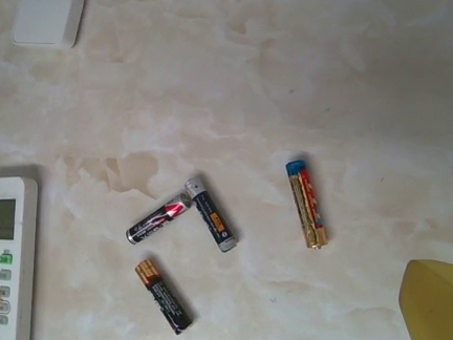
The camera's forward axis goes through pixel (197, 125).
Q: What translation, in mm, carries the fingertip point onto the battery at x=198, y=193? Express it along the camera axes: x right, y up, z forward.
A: [0, -2, 133]
